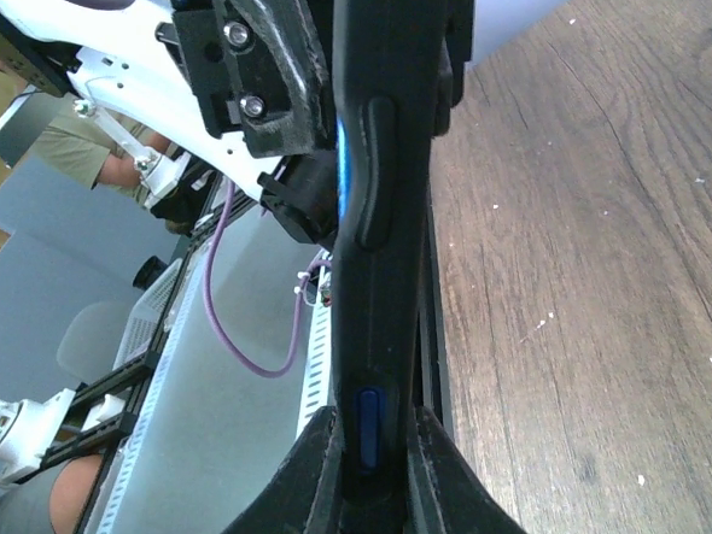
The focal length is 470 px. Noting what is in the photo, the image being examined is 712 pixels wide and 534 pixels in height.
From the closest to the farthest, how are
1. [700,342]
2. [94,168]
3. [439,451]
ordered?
1. [439,451]
2. [700,342]
3. [94,168]

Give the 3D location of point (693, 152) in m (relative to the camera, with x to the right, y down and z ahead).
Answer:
(0.245, -0.083, 0.333)

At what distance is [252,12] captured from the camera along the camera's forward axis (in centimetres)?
11.6

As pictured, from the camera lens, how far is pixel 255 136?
0.153 meters

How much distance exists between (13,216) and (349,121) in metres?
3.858

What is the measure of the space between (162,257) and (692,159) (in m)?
3.802

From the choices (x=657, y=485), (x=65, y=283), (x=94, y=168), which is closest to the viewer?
(x=657, y=485)

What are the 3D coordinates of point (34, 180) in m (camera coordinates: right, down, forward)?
(-2.217, -0.599, 3.258)

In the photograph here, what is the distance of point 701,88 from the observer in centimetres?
35.8

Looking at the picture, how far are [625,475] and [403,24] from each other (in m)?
0.286

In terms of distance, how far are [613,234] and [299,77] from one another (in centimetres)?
31.6

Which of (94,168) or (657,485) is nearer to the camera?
(657,485)

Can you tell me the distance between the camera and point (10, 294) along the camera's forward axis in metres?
3.032

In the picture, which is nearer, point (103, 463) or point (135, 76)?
point (135, 76)

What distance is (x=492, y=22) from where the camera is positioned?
2.082ft

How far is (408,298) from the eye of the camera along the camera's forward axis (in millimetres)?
65

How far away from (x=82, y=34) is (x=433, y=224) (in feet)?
1.123

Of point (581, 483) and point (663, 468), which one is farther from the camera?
point (581, 483)

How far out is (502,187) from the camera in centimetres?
45.3

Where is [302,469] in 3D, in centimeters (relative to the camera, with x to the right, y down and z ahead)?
(-0.8, 3.1, 7.1)

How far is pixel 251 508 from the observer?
0.061 metres

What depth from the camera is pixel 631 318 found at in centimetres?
29.9

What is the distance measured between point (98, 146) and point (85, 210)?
2.307 metres
